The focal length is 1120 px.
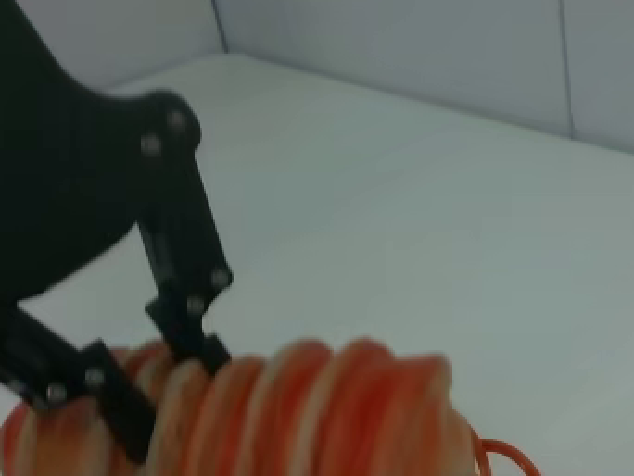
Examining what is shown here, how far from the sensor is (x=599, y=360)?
1.416ft

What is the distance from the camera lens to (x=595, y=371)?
1.396ft

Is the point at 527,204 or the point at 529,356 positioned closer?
the point at 529,356

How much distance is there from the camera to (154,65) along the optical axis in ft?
3.114

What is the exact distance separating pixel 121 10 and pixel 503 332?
55.6cm

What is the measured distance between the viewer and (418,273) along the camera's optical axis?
0.532 meters

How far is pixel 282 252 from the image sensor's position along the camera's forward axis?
0.583 meters

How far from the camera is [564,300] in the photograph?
47.9 centimetres

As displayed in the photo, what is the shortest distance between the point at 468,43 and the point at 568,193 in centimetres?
15.3

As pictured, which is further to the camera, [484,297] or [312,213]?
[312,213]

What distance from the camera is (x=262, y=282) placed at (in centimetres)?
55.6

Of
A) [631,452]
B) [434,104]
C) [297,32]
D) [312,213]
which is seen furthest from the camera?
[297,32]

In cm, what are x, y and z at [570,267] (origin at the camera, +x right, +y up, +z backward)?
(11.4, -1.3, -50.5)

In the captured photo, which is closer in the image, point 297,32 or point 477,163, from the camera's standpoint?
point 477,163

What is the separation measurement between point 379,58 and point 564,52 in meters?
0.185

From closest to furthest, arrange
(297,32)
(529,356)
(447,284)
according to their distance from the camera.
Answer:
1. (529,356)
2. (447,284)
3. (297,32)

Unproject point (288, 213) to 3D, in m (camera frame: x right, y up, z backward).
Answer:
(-0.016, 0.013, -0.632)

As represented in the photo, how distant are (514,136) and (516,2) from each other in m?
0.077

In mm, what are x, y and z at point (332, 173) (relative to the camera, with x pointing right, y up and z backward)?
(9, 39, -674)

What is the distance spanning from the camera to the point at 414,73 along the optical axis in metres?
0.754

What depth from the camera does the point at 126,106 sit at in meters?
0.239

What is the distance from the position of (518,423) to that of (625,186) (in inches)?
8.22

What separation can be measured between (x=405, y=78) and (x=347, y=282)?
0.864ft
